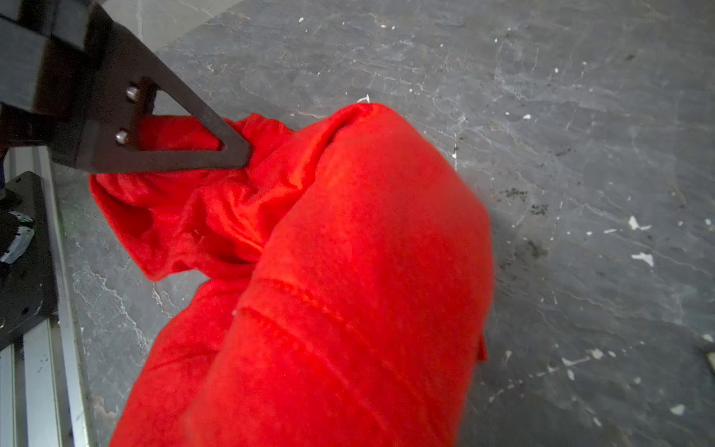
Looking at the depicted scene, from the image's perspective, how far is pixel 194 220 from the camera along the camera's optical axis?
0.144 m

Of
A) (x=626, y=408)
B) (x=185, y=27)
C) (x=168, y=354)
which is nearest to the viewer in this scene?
(x=168, y=354)

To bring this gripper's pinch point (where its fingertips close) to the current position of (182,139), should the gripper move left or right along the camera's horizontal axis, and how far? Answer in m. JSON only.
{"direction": "left", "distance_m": 0.094}

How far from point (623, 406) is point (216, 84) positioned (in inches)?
18.16

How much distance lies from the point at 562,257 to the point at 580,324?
0.041 meters

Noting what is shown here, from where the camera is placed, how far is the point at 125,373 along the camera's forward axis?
18.5 centimetres

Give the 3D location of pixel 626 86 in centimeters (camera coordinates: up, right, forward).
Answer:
(11.4, 25.3, 22.4)

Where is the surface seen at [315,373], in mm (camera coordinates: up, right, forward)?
(-39, -8, 69)

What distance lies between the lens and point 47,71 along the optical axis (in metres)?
0.107

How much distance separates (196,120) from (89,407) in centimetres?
20.7

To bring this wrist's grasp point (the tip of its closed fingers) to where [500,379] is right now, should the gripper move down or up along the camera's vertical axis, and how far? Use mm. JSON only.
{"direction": "down", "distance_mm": 36}

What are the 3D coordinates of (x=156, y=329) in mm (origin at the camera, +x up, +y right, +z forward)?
(-78, -146, 196)

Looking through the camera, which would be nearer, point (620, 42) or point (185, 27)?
point (620, 42)

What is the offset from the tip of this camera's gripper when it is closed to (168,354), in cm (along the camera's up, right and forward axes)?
(0.0, -7.1, 0.9)

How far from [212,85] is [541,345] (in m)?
0.424

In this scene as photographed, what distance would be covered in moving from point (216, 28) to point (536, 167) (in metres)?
0.490

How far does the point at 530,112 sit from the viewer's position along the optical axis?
0.753 feet

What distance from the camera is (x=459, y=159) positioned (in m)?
0.219

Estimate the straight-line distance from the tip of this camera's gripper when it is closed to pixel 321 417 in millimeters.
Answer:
31

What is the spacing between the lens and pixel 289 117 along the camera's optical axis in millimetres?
281

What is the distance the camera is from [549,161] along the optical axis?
20.5 cm

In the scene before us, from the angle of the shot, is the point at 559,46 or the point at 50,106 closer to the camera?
the point at 50,106

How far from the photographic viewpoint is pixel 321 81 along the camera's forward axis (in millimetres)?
300

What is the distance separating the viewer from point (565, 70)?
9.61 inches

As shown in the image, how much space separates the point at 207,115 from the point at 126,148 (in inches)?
1.75

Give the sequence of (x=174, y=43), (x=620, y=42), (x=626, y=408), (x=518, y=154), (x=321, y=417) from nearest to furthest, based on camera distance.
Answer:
(x=321, y=417) → (x=626, y=408) → (x=518, y=154) → (x=620, y=42) → (x=174, y=43)

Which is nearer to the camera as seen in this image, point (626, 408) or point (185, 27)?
point (626, 408)
